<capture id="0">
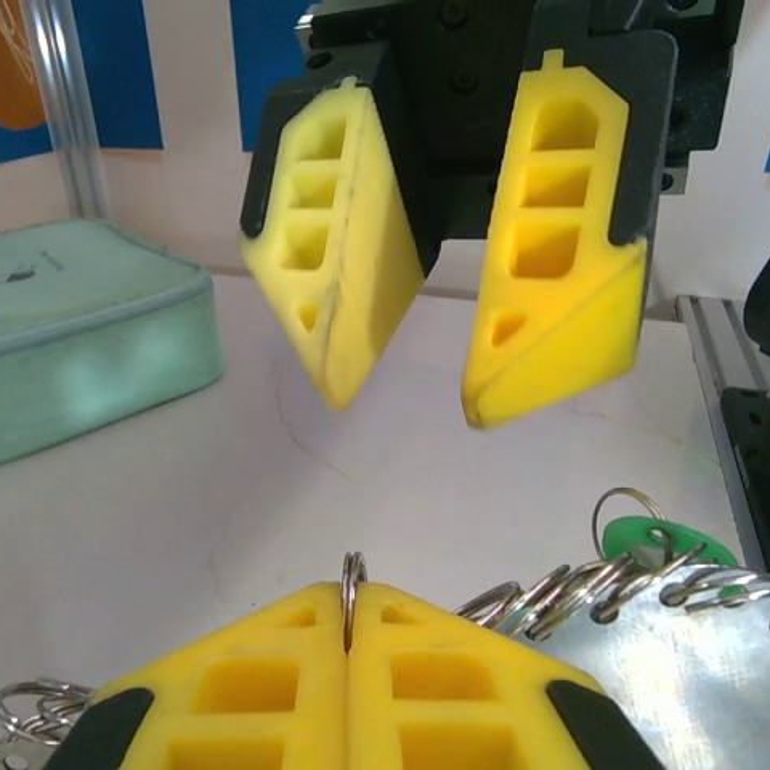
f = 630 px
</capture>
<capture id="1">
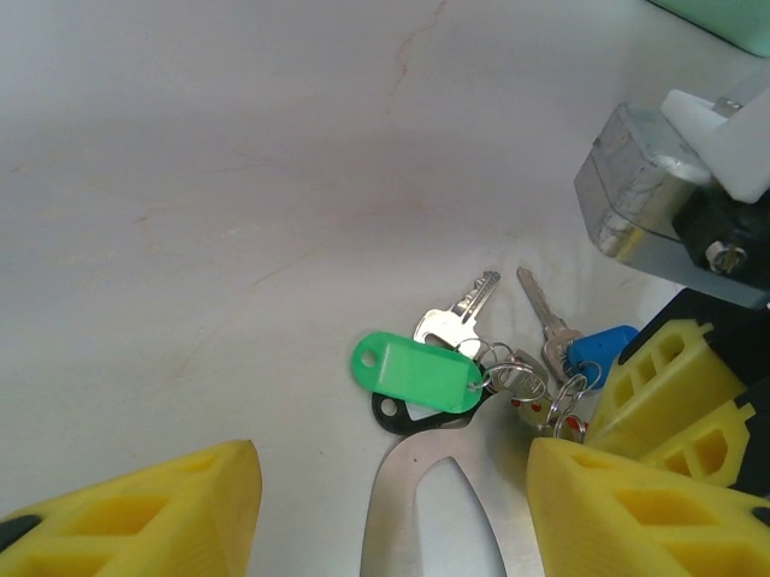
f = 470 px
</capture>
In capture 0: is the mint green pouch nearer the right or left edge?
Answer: Left.
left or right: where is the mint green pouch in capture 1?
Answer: Right.
